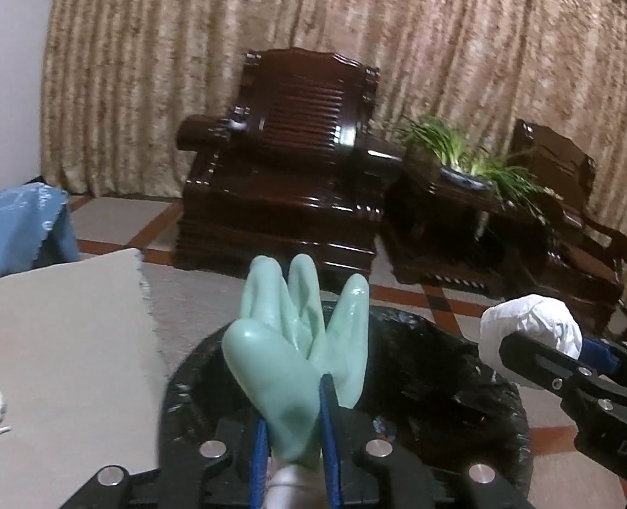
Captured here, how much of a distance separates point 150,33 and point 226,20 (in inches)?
19.43

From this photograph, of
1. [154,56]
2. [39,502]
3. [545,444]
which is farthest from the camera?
[154,56]

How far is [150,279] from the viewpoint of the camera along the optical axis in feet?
4.083

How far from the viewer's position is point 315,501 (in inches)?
3.35

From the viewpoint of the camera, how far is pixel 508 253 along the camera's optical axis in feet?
4.950

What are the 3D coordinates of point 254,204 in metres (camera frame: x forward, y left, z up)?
(1.215, 0.215, 0.186)

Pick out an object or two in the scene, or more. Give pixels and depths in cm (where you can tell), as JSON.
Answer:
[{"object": "plant", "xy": [470, 160], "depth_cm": 143.9}, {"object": "black bag", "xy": [459, 363], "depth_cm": 33.9}, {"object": "tan-covered table", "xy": [20, 319], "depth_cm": 30.3}, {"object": "pale green rubber glove", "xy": [294, 352]}, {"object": "dark wooden armchair", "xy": [289, 160], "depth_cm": 166.9}]

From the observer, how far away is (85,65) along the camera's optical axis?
5.197ft

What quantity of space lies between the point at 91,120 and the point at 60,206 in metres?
1.436

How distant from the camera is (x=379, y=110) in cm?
176.8

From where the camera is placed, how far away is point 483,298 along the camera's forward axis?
1550mm

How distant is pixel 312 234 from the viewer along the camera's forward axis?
126.1cm

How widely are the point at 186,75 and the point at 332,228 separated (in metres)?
1.381

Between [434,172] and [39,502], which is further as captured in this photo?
[434,172]

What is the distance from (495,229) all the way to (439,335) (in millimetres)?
1676

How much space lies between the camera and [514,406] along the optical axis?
10.59 inches

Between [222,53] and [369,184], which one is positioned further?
[222,53]

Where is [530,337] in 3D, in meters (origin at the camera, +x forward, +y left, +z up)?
(0.133, -0.104, -0.036)
